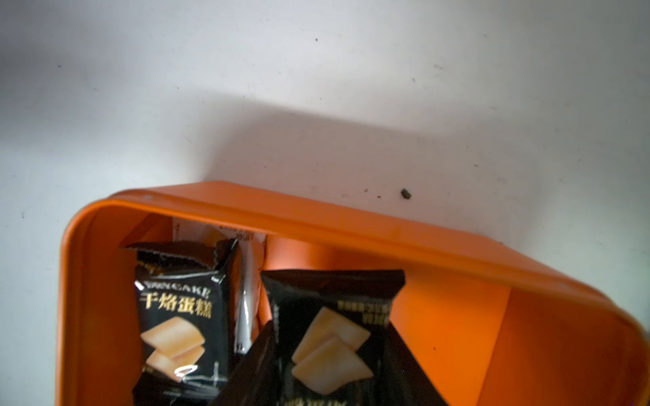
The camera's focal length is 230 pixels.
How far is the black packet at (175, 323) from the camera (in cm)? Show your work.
Actual span ≈ 4.1 cm
Opposite edges: (139, 325), (231, 321)
Span in pixels = sqrt((231 - 139)^2 + (325 - 321)^2) = 92 px
Distance from the camera = focal length * actual span / span in pixels = 230 * 4.1 / 92 = 10.2 cm
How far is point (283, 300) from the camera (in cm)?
7.3
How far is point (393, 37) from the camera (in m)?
0.109
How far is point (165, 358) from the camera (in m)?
0.105
